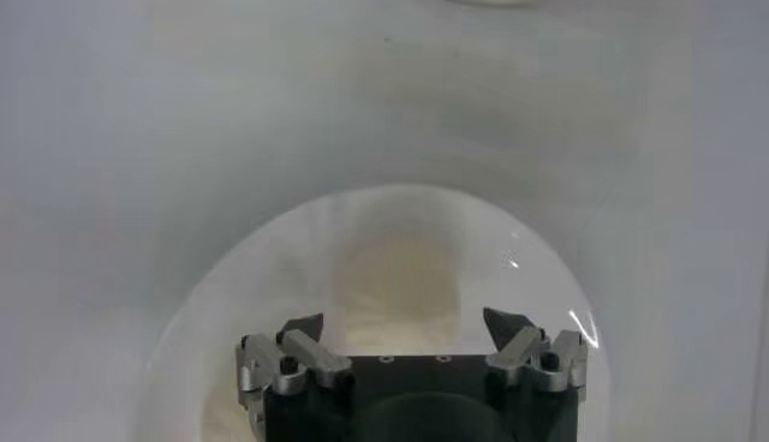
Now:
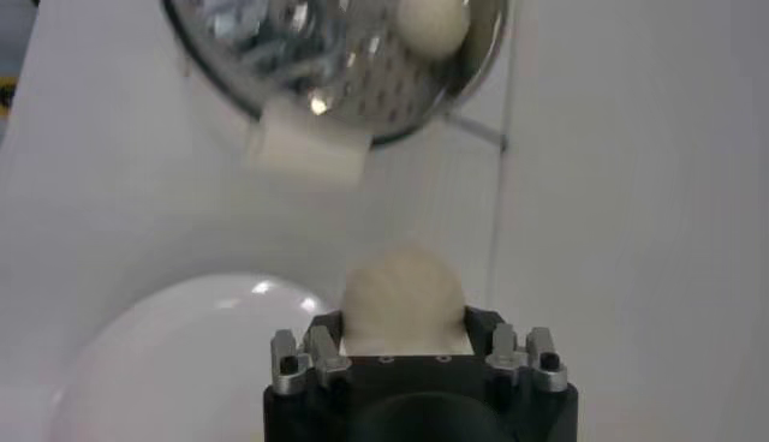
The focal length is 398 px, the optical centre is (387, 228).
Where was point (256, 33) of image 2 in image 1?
out of view
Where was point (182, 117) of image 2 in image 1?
out of view
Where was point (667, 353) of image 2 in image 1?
out of view
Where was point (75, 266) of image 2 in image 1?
[141, 181]
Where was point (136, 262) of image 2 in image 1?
[235, 172]
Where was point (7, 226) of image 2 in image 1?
[28, 115]
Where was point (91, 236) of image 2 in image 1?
[161, 128]
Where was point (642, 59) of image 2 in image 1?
out of view
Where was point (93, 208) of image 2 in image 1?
[157, 80]
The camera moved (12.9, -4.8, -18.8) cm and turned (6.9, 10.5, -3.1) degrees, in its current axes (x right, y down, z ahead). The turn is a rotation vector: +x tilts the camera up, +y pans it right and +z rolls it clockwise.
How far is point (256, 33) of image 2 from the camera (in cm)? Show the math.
Same point in image 1: out of view, so can't triangulate
Estimated depth ≈ 33.2 cm
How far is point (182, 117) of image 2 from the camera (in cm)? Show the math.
Same point in image 1: out of view, so can't triangulate
Estimated depth ≈ 43.8 cm
